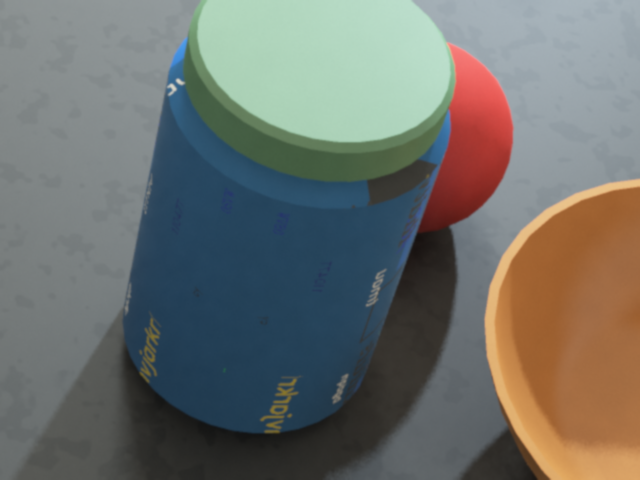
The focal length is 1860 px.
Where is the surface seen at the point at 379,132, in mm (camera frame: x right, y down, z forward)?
(15, -28, 482)

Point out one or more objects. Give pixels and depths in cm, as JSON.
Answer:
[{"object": "jar", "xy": [284, 203], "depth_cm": 48.8}]

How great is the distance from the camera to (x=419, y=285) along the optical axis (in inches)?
24.59

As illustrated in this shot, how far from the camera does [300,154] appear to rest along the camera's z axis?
18.83 inches

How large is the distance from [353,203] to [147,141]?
169 mm

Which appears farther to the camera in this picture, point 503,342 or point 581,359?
point 581,359

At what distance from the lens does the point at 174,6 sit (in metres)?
0.691

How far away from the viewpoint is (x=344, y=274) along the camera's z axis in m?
0.513

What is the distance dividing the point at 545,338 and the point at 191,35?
0.172m

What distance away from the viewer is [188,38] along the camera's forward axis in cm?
49.6

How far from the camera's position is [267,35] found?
0.498 metres

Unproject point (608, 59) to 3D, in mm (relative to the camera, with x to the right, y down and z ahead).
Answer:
(111, -70, 720)

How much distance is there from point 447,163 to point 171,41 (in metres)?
0.133

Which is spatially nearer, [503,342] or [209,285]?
[209,285]

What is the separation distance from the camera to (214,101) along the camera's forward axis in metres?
0.483

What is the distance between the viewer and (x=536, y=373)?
591mm

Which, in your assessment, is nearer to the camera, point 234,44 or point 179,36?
point 234,44

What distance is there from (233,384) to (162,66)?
6.44 inches
